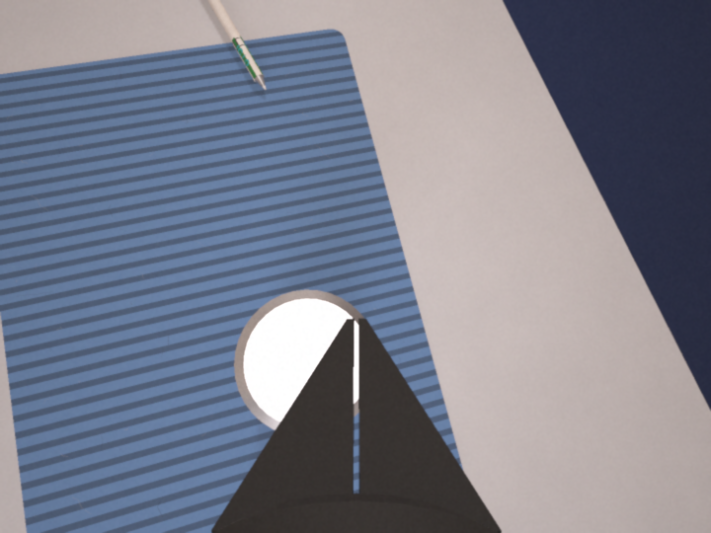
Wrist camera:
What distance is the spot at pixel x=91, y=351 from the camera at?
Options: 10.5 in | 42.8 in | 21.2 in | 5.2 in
10.5 in
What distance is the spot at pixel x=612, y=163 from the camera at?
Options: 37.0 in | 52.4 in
52.4 in
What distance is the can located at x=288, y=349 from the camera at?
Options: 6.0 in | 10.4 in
6.0 in
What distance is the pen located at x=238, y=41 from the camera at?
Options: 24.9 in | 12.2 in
12.2 in
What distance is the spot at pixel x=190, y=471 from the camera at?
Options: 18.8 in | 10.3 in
10.3 in
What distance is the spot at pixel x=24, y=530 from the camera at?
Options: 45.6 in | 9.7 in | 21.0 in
9.7 in
